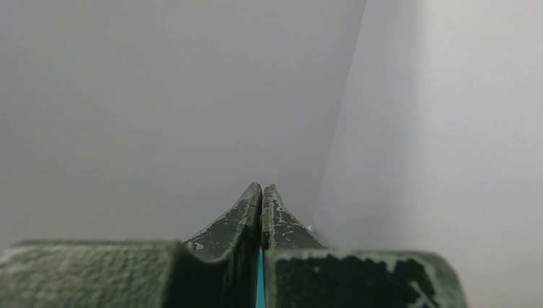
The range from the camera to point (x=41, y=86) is 20 inches.
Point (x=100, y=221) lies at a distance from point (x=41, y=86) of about 12 inches.
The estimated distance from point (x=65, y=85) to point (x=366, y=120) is 30 inches.
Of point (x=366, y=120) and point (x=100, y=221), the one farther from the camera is point (x=366, y=120).
